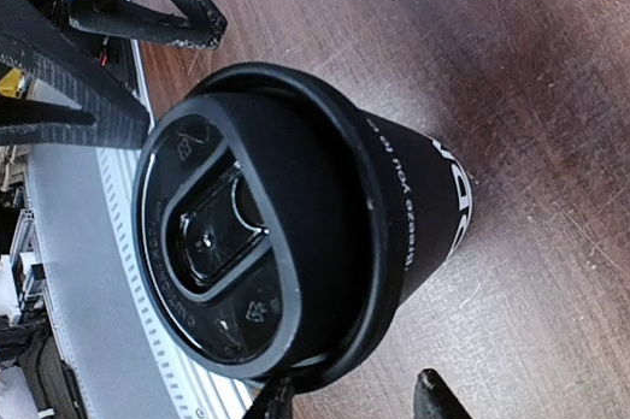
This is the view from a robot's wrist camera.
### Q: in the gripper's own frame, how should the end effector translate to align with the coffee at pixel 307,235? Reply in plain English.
0.4 in to the left and 1.8 in up should do it.

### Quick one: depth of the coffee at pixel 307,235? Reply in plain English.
It's about 3.0 in away.

